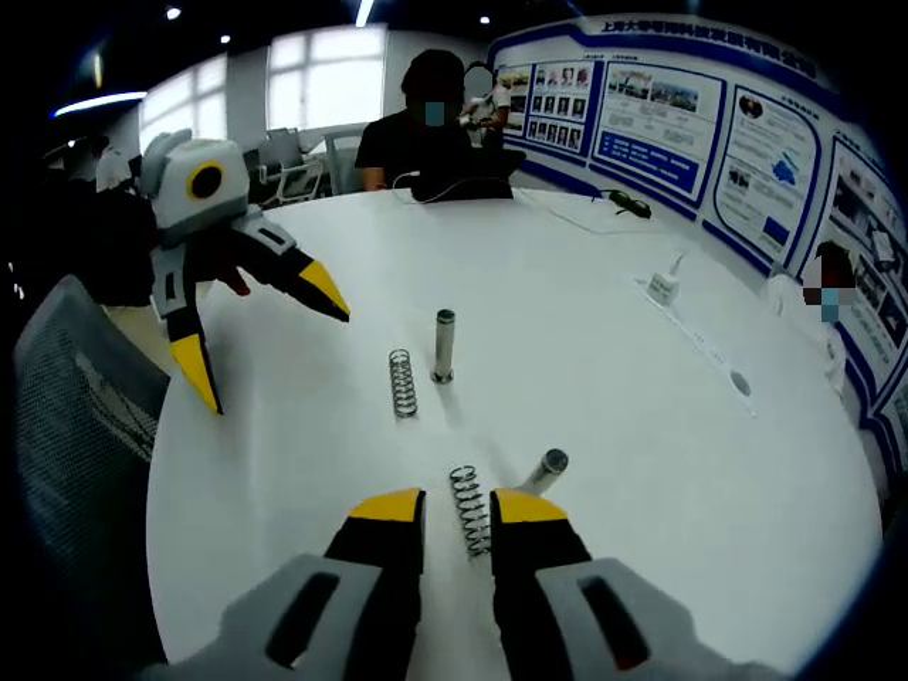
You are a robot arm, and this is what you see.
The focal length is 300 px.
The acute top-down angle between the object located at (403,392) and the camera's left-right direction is 77 deg.
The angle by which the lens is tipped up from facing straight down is 48 deg.
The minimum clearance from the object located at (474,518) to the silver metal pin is 6.6cm.
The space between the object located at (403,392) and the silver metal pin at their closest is 1.5cm.
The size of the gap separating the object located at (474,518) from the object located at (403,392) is 4.7cm.
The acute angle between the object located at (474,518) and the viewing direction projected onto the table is 16 deg.
